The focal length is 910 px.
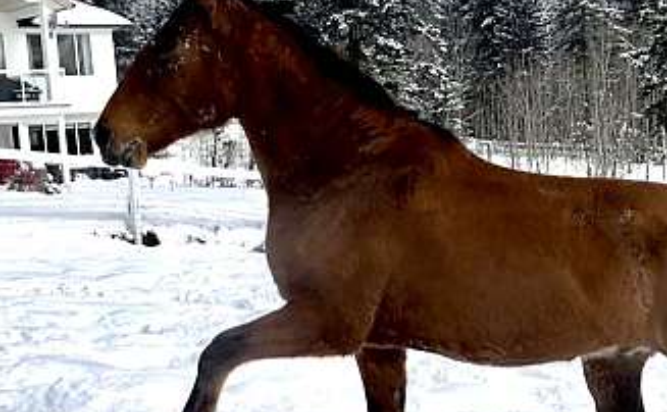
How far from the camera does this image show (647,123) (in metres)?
31.3

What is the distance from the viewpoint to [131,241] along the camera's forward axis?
13960 mm

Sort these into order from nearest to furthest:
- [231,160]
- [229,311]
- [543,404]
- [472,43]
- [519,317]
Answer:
[519,317]
[543,404]
[229,311]
[231,160]
[472,43]

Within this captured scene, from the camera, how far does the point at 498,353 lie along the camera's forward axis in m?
3.27

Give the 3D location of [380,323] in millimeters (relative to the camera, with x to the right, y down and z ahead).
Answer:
(173, 432, 3341)

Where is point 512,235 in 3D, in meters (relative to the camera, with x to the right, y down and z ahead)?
(0.65, 0.11, 3.25)

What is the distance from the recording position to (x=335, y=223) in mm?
3422

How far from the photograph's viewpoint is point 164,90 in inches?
150

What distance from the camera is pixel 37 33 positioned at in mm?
36090

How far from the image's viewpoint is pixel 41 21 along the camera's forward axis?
32.4 m

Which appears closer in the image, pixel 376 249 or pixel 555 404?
pixel 376 249

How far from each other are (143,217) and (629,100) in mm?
17847

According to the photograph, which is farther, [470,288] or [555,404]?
[555,404]

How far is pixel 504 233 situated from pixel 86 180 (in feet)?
103

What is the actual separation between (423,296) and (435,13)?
52.0 m

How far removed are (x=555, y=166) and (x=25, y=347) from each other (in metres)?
32.2

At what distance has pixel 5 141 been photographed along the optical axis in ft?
116

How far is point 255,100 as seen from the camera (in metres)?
3.78

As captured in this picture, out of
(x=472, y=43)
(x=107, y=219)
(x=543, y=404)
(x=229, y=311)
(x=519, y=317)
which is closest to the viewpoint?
(x=519, y=317)

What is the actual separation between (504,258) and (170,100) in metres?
1.52

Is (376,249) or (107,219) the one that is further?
(107,219)

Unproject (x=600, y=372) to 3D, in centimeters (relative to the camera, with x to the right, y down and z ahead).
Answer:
(111, 69, 368)
